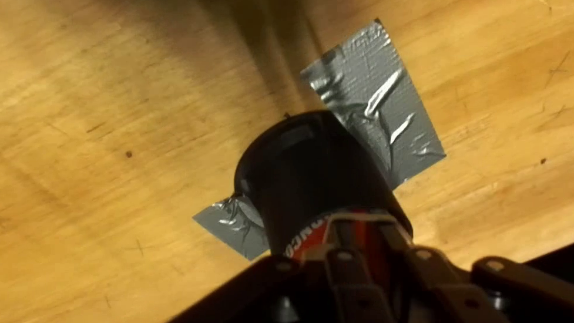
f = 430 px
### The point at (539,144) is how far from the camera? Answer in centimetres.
32.2

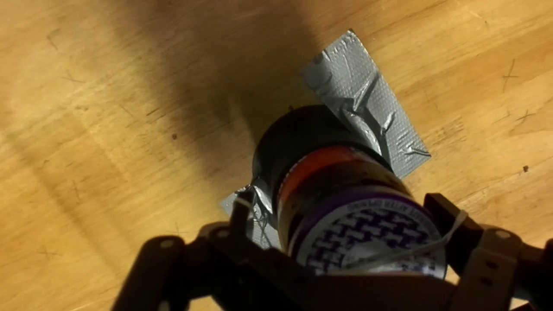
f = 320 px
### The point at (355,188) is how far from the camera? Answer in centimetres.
14.7

